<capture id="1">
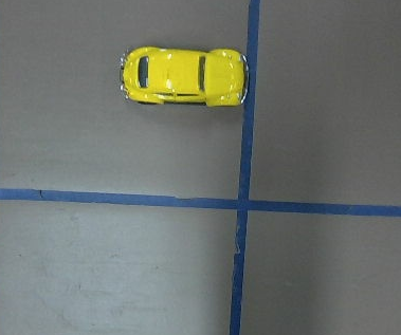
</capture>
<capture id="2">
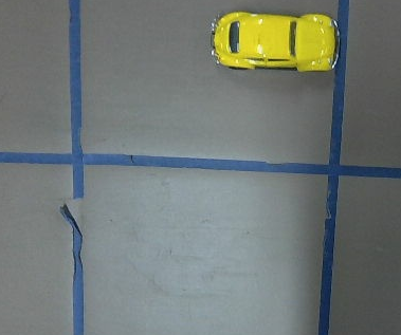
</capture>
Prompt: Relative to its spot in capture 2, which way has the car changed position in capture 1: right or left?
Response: Left.

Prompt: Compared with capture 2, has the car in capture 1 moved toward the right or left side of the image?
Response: Left.

